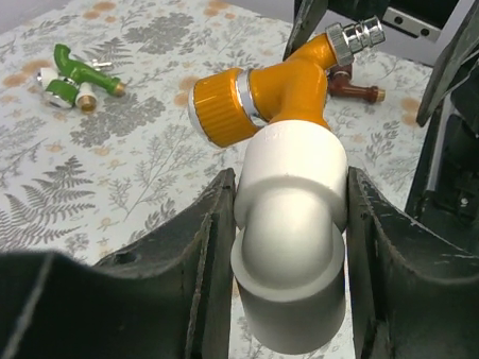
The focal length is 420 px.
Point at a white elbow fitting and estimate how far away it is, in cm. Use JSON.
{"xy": [288, 252], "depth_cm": 11.0}
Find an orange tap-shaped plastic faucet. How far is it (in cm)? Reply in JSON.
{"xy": [232, 103], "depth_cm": 20.1}
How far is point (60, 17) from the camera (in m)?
0.751
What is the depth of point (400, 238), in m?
0.086
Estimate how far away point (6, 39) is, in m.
0.681
